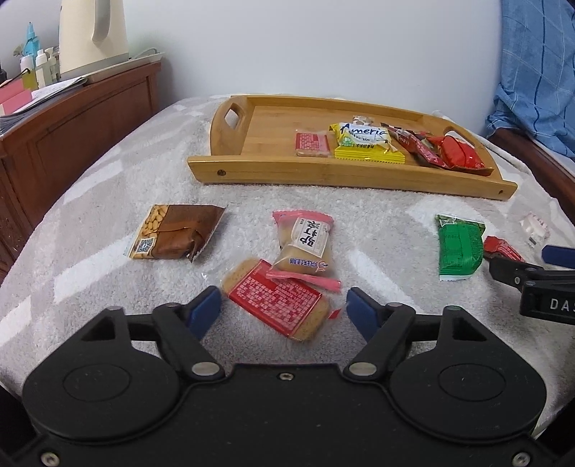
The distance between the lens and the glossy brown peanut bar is 18 centimeters.
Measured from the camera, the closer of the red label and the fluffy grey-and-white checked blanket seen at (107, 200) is the red label.
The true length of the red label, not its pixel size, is 5 centimeters.
